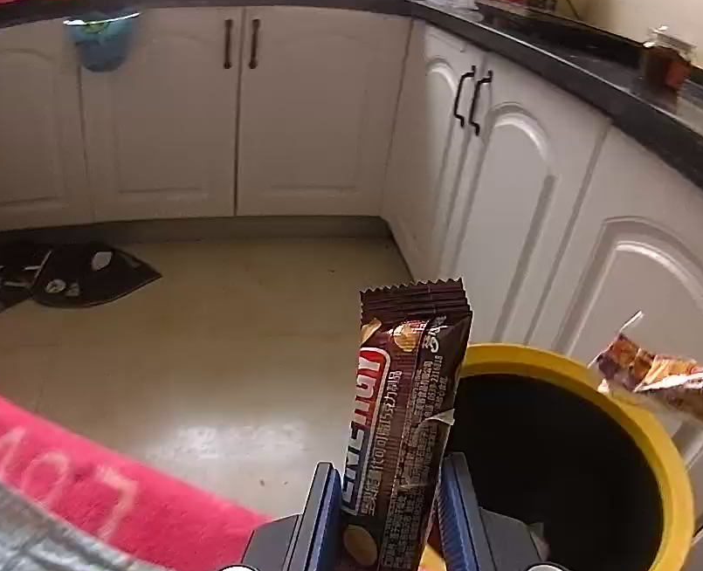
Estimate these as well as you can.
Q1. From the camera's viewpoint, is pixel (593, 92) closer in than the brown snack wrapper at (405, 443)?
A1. Nope.

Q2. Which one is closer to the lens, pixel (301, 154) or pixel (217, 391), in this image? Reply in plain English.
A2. The nearer one is pixel (217, 391).

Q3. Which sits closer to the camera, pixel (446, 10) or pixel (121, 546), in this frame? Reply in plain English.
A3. That would be pixel (121, 546).

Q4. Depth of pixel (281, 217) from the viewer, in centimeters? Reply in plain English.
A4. Around 152.3 centimetres.

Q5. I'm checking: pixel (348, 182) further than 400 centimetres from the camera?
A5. Nope.

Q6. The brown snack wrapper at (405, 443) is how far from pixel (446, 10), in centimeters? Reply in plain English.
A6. roughly 110.9 centimetres

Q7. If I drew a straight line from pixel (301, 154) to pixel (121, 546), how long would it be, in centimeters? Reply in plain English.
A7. approx 127.5 centimetres

